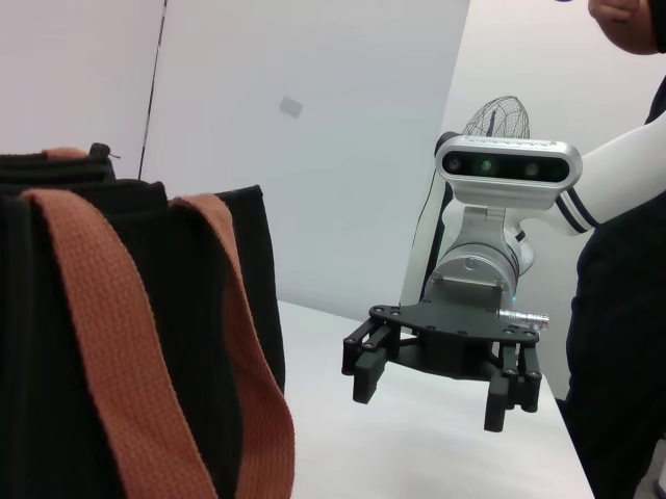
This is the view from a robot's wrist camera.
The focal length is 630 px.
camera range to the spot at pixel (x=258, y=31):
87 centimetres
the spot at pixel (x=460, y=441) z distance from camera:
54 centimetres
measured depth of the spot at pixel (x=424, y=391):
64 centimetres
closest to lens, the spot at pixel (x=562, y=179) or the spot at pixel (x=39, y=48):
the spot at pixel (x=562, y=179)
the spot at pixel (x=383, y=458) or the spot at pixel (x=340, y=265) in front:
the spot at pixel (x=383, y=458)
